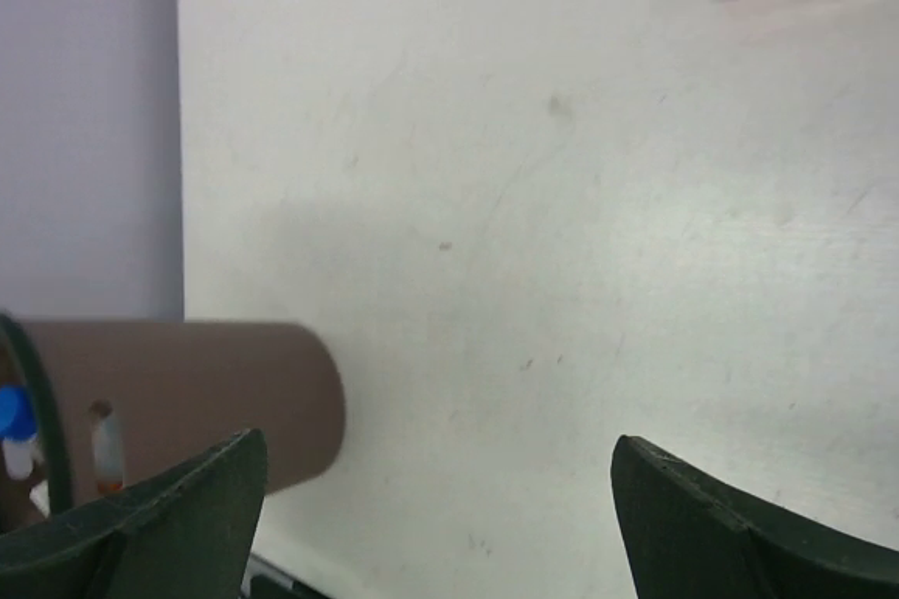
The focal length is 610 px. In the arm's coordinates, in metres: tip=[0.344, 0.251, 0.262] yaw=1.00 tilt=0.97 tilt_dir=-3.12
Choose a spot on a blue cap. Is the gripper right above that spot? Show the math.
Blue cap: at (8, 415)
Going straight down, the gripper lands at: (726, 366)
Error right in the image ≈ -0.327 m
Error up in the image ≈ -0.033 m
Image right, in the arm's axes = (cos(yaw), sin(yaw)) = (cos(1.00), sin(1.00)) = (0.540, 0.841)
Image up, in the arm's axes = (-sin(yaw), cos(yaw)) = (-0.841, 0.540)
Move = error right × image right + error up × image up = -0.327 × (0.540, 0.841) + (-0.033) × (-0.841, 0.540) = (-0.149, -0.293) m
New position = tip + move = (0.344, 0.251) + (-0.149, -0.293) = (0.195, -0.042) m
Distance to move = √((-0.149)² + (-0.293)²) = 0.329 m
Lined up (within 0.02 m)? 0.329 ≥ 0.02, so no
